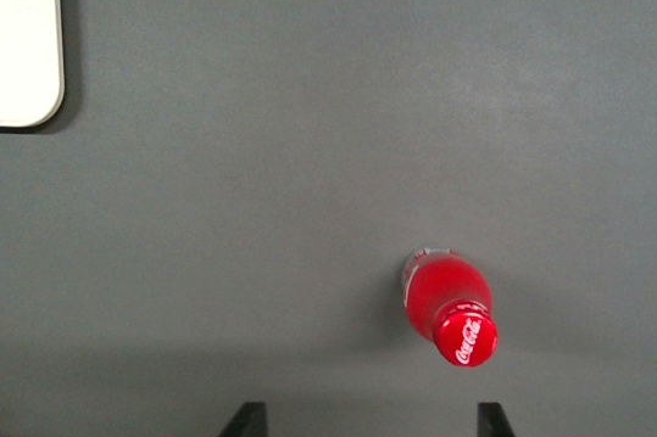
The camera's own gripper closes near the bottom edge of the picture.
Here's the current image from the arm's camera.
Question: to get to the coke bottle, which way does the gripper go and how far on each axis
[A] 0.035 m to the right, 0.022 m up and 0.082 m forward [B] 0.035 m to the left, 0.022 m up and 0.082 m forward [C] 0.035 m to the left, 0.022 m down and 0.082 m forward [D] 0.035 m to the right, 0.022 m down and 0.082 m forward
Answer: A

